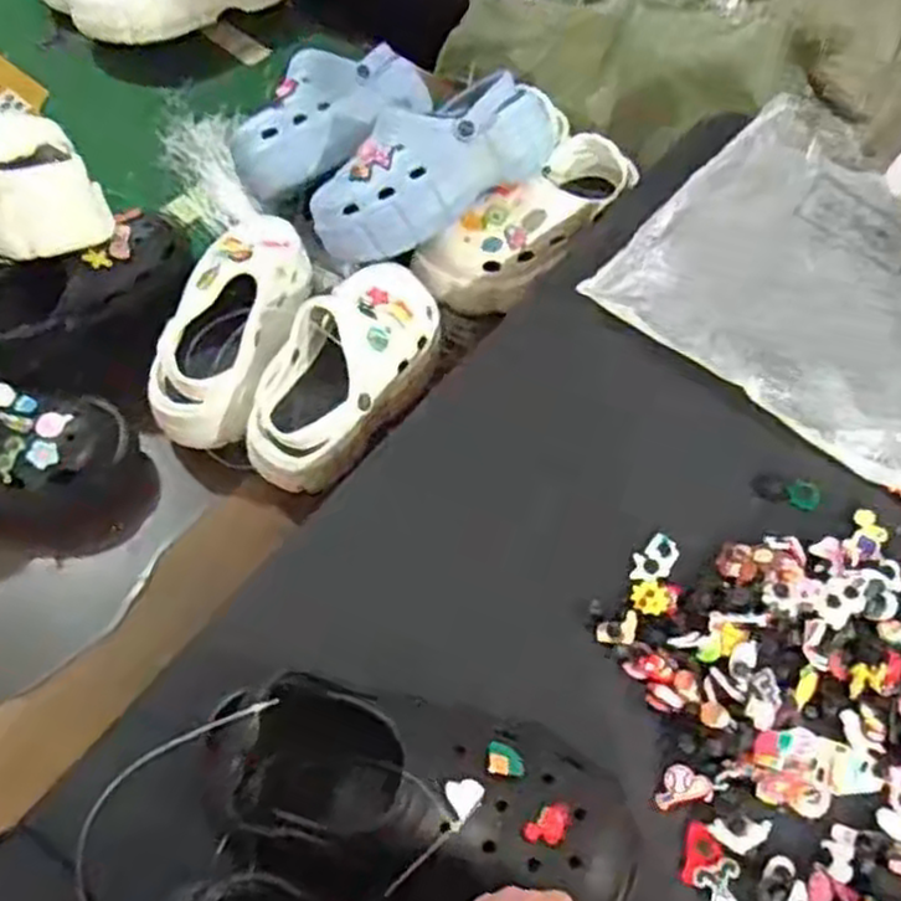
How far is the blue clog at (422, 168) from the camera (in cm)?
90.3
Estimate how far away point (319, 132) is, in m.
0.927
